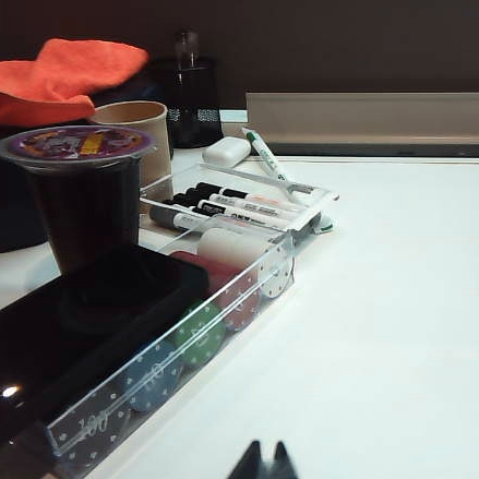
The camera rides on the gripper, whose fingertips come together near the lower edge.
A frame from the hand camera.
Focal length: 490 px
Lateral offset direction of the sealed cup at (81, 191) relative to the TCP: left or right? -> With respect to the fingers, the sealed cup at (81, 191) is located on the left.
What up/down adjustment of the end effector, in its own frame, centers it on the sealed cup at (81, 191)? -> In the gripper's own frame, the vertical correction needed to align with the sealed cup at (81, 191) is 1.0 inches down.
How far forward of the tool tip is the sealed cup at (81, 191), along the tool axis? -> Counting only the direction the gripper points, the sealed cup at (81, 191) is ahead of the jaw tips by 8.4 inches.
